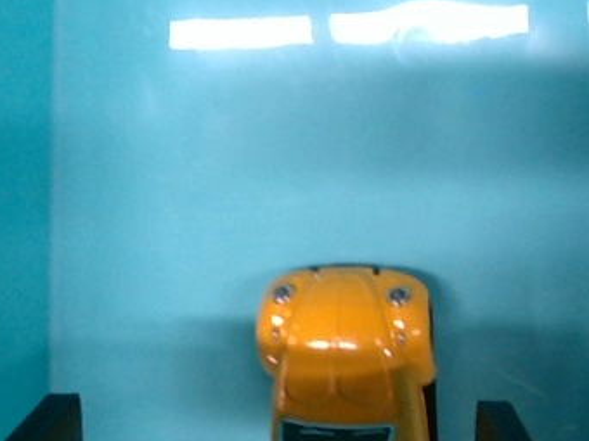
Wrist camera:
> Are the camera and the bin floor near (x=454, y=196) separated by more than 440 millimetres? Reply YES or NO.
NO.
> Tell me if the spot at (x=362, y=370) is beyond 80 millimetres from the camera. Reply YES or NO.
YES.
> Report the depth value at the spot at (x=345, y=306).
183 millimetres.
